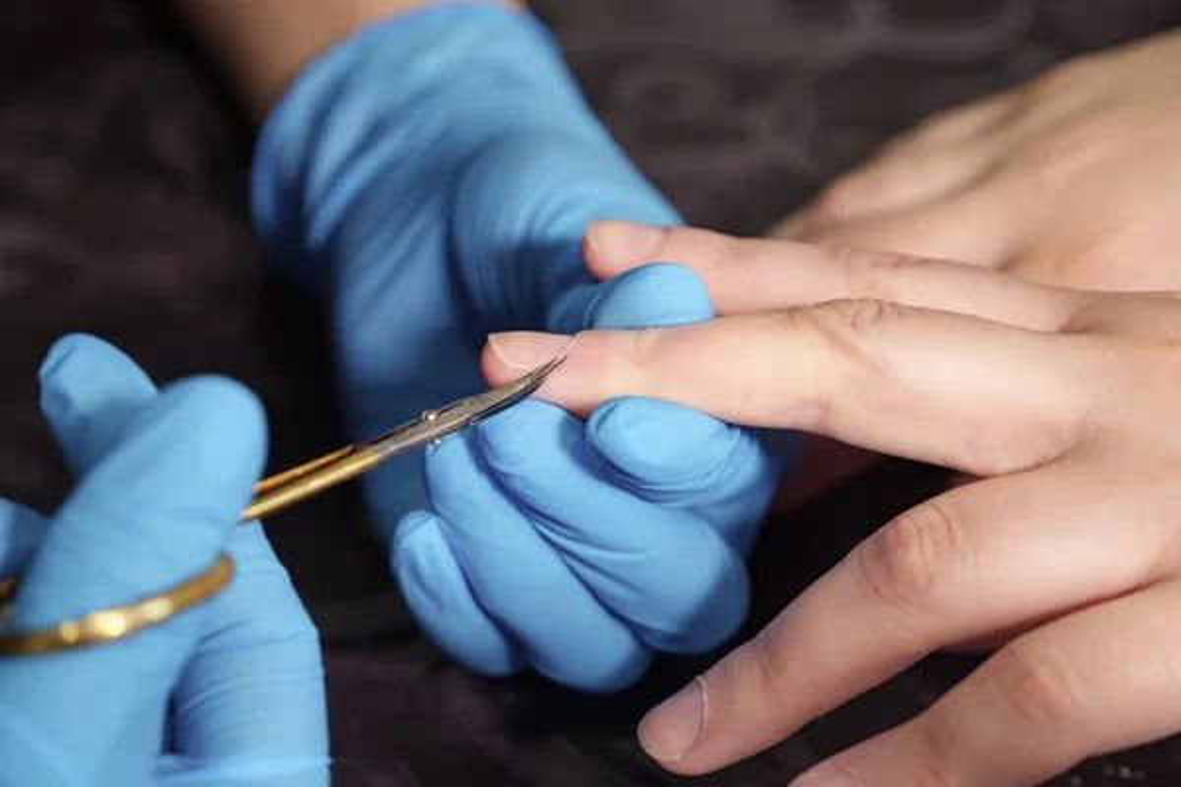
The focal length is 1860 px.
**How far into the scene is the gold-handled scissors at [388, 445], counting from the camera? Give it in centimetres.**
25.5 centimeters.

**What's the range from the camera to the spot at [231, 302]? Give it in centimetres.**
That's 36.3 centimeters.

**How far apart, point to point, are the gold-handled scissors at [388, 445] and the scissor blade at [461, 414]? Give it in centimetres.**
About 1.4 centimeters.

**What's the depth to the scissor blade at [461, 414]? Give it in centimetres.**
That's 26.5 centimeters.

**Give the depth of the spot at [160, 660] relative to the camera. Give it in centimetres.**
Roughly 23.5 centimeters from the viewpoint.

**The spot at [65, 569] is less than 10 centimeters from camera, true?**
Nope.

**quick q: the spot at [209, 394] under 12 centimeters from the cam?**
Nope.

